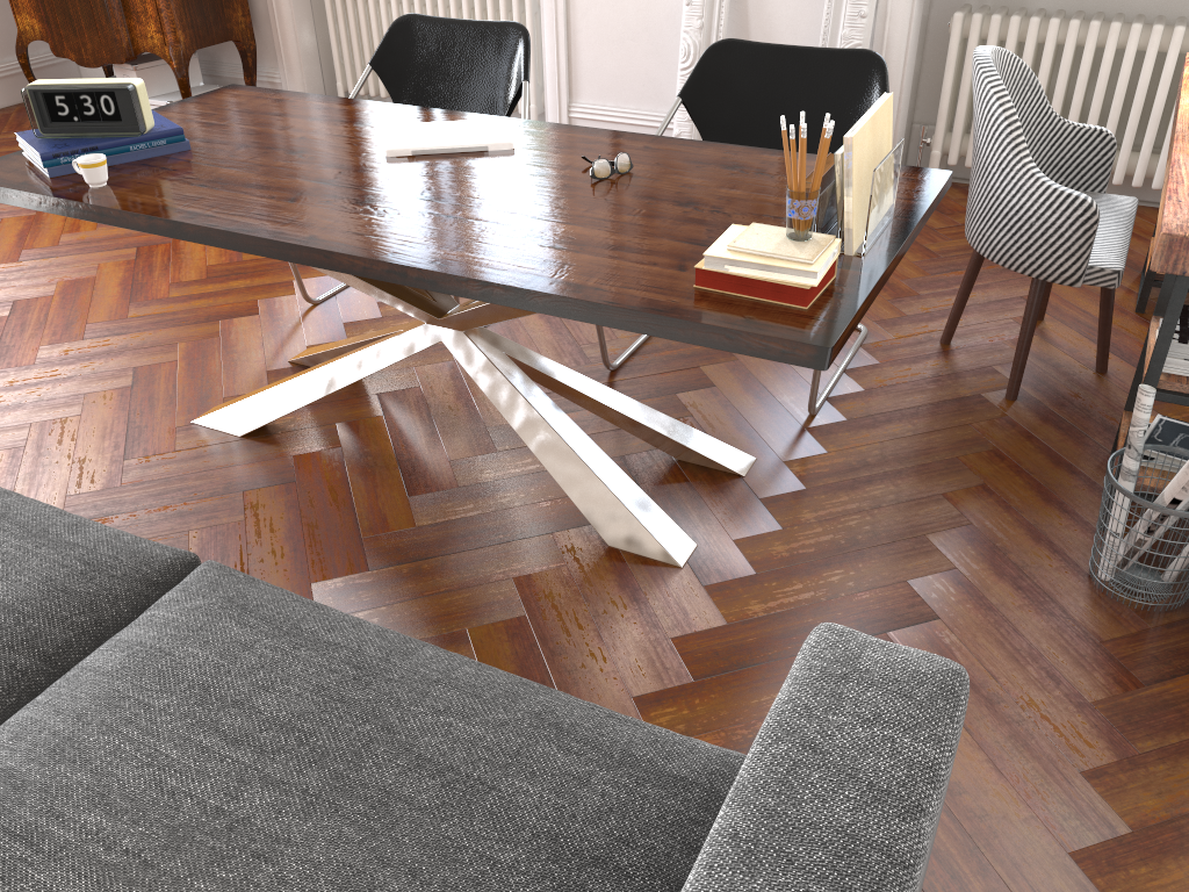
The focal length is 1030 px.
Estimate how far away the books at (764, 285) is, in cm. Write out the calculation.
Edges: (695, 279), (833, 279)
Actual span ≈ 25.1 cm
Span in the image = 833 - 695 = 138 px
Distance = focal length * actual span / span in the image = 1030 * 25.1 / 138 = 187.3 cm
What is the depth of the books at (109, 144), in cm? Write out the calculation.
Edges: (20, 146), (176, 124)
Actual span ≈ 40.4 cm
Span in the image = sqrt((176 - 20)^2 + (146 - 124)^2) = 158 px
Distance = focal length * actual span / span in the image = 1030 * 40.4 / 158 = 263.4 cm
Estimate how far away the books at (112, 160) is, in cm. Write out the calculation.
Edges: (22, 154), (190, 147)
Actual span ≈ 43.2 cm
Span in the image = sqrt((190 - 22)^2 + (154 - 147)^2) = 168 px
Distance = focal length * actual span / span in the image = 1030 * 43.2 / 168 = 264.9 cm
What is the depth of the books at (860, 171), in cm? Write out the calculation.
Edges: (890, 93), (847, 254)
Actual span ≈ 33.0 cm
Span in the image = sqrt((890 - 847)^2 + (254 - 93)^2) = 167 px
Distance = focal length * actual span / span in the image = 1030 * 33.0 / 167 = 203.5 cm
